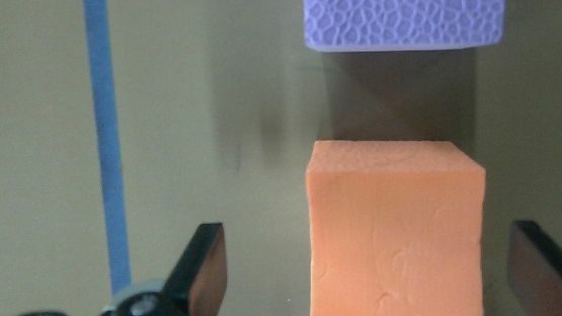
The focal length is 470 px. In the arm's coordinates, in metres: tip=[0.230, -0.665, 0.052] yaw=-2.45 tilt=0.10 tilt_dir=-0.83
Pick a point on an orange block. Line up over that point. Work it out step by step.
Orange block: at (395, 206)
Going straight down, the gripper lands at: (366, 232)
Offset right in the image ≈ 0.008 m
Offset up in the image ≈ 0.011 m
Image right, in the arm's axes = (cos(yaw), sin(yaw)) = (cos(-2.45), sin(-2.45)) = (-0.770, -0.638)
Image up, in the arm's axes = (-sin(yaw), cos(yaw)) = (0.638, -0.770)
Move = offset right × image right + offset up × image up = 0.008 × (-0.770, -0.638) + 0.011 × (0.638, -0.770) = (0.001, -0.014) m
Target = tip + move = (0.230, -0.665) + (0.001, -0.014) = (0.231, -0.679) m
Length of the move = √(0.001² + (-0.014)²) = 0.014 m
Lined up already (within 0.02 m)? 0.014 < 0.02, so yes
